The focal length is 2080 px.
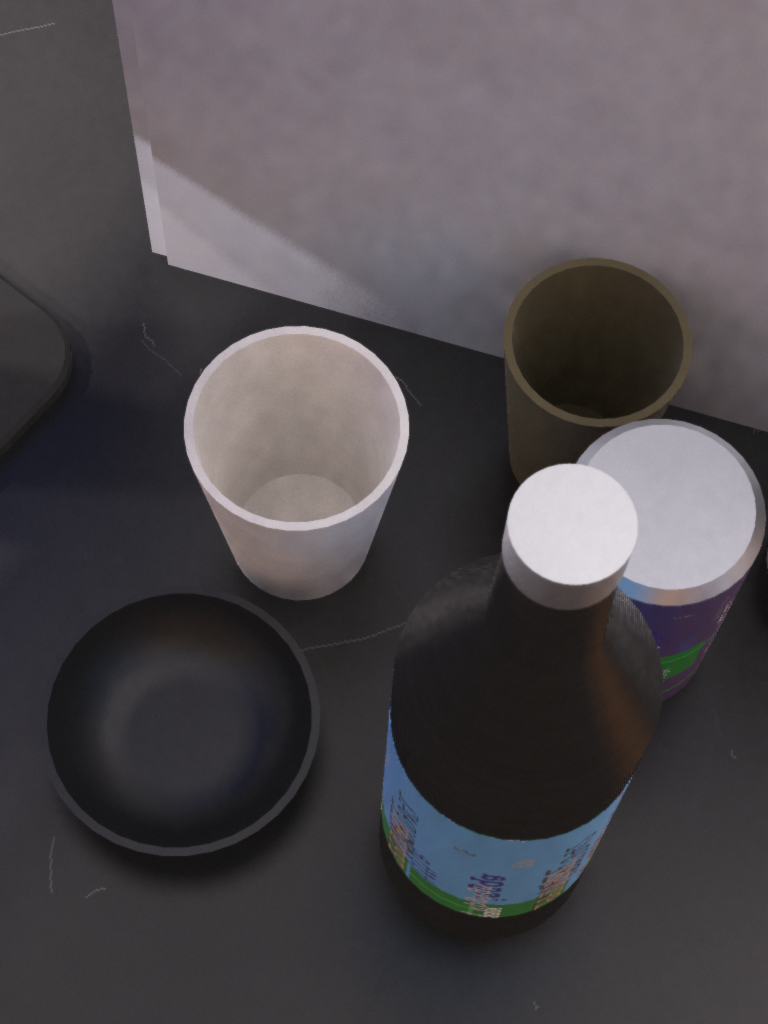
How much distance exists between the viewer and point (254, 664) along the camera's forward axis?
767 mm

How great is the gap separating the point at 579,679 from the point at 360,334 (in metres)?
0.324

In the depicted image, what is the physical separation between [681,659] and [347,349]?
15.9 centimetres

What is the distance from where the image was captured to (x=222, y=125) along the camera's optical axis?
0.732 metres

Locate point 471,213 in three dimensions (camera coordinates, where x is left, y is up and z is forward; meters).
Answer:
(-0.031, 0.106, 0.736)

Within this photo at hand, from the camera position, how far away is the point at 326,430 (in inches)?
30.39

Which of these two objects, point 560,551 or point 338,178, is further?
point 338,178

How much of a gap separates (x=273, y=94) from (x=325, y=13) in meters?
0.057

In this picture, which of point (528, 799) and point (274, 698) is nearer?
point (528, 799)

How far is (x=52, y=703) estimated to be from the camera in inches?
29.33

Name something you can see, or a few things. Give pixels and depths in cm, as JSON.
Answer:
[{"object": "bowl", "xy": [179, 720], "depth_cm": 76.5}, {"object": "bottle", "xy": [519, 713], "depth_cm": 54.1}]

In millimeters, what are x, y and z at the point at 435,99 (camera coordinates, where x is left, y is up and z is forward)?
(-17, 135, 679)

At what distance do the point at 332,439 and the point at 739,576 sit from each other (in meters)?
0.178

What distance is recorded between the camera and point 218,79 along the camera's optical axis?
0.706 m

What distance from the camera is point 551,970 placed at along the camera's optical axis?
2.418 ft

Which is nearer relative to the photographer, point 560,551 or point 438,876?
point 560,551

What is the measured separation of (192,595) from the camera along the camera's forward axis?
2.496 feet

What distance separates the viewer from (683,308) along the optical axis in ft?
2.469
